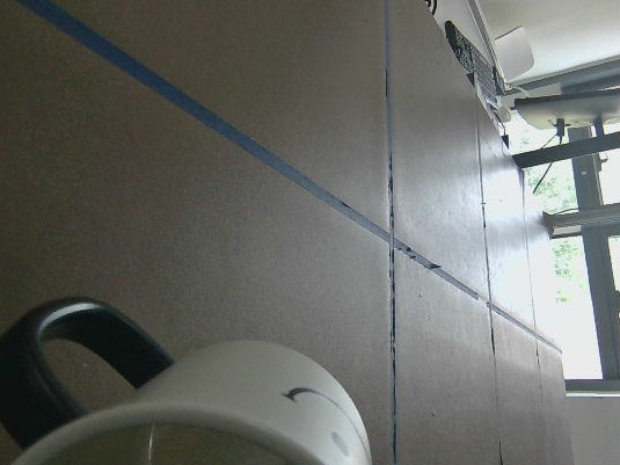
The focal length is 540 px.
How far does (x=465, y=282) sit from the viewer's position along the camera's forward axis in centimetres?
74.2

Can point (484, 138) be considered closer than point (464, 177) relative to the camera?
No

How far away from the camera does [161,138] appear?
28.6 centimetres

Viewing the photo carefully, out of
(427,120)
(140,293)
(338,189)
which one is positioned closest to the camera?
(140,293)

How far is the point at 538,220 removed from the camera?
1443 mm

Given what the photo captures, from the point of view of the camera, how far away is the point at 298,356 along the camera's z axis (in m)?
0.17

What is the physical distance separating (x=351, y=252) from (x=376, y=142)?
13.8cm

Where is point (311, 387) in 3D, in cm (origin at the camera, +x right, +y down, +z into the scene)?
(0.0, 4.2, 14.6)

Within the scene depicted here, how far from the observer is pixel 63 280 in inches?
8.90

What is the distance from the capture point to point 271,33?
39.3 centimetres

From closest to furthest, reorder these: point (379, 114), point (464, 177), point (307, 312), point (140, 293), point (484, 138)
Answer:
point (140, 293) < point (307, 312) < point (379, 114) < point (464, 177) < point (484, 138)

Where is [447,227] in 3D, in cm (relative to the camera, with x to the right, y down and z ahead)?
(18.3, -0.6, 70.7)

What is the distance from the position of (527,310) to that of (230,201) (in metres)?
0.96

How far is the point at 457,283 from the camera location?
70.9cm

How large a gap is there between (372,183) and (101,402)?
13.38 inches

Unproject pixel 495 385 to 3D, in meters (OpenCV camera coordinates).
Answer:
(0.279, 0.230, 0.799)

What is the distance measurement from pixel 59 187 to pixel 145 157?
52mm

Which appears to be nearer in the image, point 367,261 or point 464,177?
point 367,261

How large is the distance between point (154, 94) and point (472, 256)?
609 millimetres

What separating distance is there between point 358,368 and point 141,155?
254 millimetres

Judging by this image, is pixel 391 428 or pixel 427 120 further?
pixel 427 120

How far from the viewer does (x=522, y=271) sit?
1130 mm

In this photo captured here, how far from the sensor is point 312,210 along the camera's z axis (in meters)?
0.41
